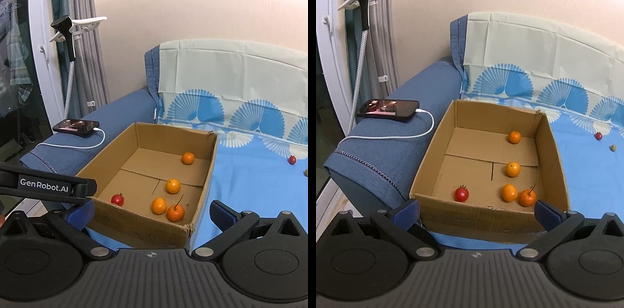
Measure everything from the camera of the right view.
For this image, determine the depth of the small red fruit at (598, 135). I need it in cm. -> about 59.5 centimeters
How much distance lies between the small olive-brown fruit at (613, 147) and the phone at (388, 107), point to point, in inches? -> about 31.7 inches
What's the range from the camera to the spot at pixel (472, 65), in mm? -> about 701 millimeters
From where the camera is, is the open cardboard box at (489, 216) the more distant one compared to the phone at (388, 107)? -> no
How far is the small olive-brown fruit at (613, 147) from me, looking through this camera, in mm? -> about 548 millimeters
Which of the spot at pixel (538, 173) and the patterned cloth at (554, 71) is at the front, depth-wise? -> the spot at pixel (538, 173)
